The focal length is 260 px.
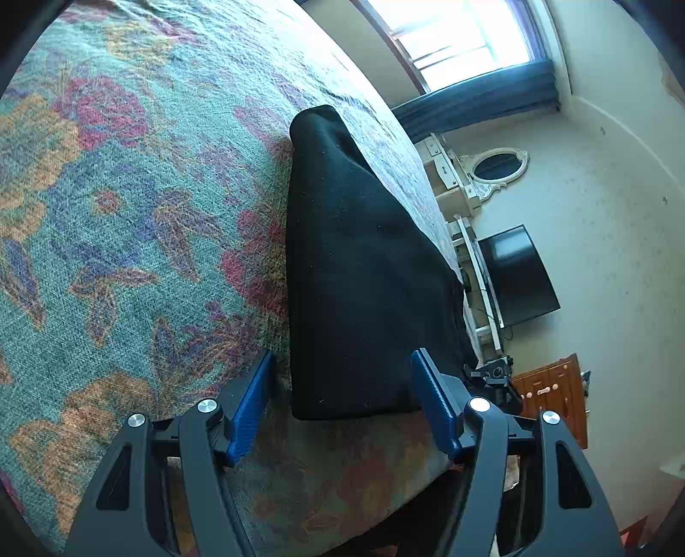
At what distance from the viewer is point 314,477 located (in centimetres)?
11.8

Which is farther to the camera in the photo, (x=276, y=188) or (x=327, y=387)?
(x=276, y=188)

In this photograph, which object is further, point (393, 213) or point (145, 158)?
point (393, 213)

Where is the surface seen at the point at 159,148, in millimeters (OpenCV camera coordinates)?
(-96, -74, 98)

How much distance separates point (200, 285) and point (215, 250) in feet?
0.07

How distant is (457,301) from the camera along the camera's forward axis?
1.103ft

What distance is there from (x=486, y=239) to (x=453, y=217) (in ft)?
1.56

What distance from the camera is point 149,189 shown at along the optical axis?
3.59 inches

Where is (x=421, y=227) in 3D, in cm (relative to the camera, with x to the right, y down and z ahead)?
(19.2, -15.2, 61.4)

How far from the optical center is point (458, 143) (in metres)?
2.98

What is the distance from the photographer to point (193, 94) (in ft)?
0.41

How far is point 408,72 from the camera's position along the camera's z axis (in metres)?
2.23

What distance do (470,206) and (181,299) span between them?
293.2cm

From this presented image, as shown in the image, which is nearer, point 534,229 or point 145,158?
point 145,158

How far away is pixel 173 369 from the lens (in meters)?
0.08

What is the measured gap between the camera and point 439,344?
0.23 metres

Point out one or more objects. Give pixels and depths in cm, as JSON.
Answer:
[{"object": "bedspread", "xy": [128, 214], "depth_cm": 8.0}]

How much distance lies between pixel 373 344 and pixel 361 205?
0.10 m
